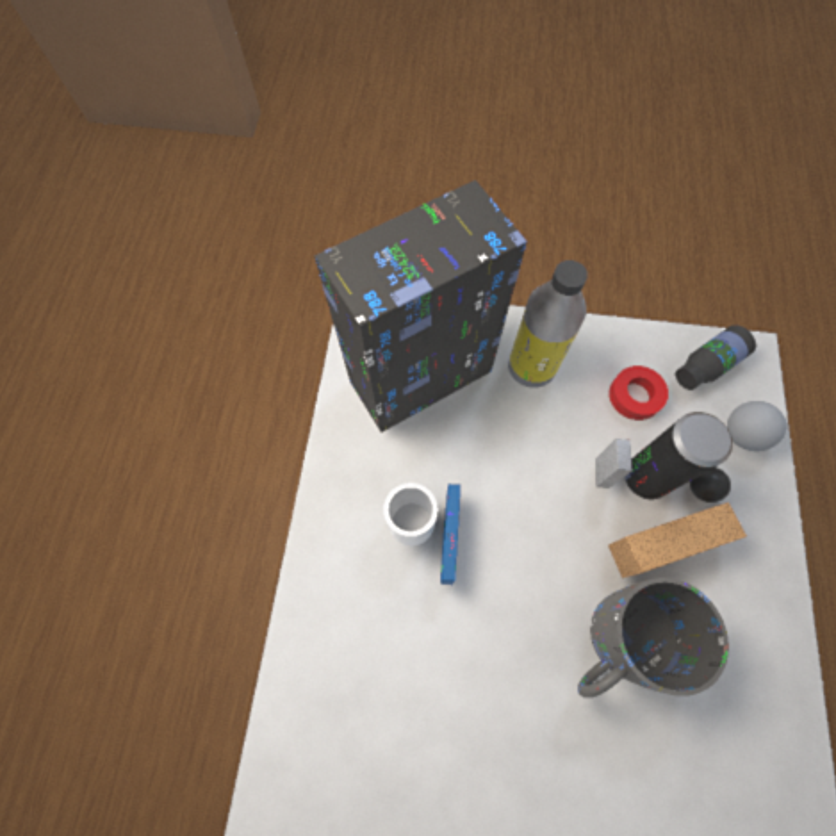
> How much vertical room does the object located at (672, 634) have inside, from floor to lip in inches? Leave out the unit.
3.3
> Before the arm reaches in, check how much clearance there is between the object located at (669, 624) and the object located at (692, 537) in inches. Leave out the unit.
0.3
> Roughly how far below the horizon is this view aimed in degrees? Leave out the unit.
68
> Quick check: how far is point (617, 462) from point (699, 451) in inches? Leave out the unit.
3.2
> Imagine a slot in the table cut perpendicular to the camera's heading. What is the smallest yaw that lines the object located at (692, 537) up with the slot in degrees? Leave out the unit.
18
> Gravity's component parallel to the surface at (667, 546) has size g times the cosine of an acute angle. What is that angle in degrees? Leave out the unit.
90
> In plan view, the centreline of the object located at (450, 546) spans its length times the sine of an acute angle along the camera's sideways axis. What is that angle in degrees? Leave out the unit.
6
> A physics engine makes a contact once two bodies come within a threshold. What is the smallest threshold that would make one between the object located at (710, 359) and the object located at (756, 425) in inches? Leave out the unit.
1.5
